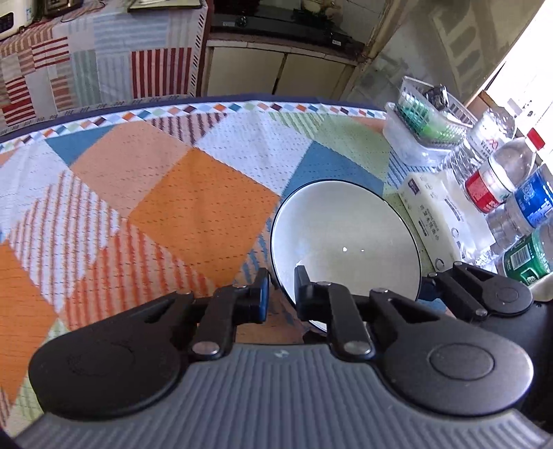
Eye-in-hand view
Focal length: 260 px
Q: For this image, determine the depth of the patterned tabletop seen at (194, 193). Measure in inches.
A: 10.4in.
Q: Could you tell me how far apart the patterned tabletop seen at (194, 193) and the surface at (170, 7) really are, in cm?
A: 85.0cm.
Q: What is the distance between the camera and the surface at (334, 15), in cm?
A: 101.9cm.
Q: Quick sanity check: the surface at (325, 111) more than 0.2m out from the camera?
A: Yes.
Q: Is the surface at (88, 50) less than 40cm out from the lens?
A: No.
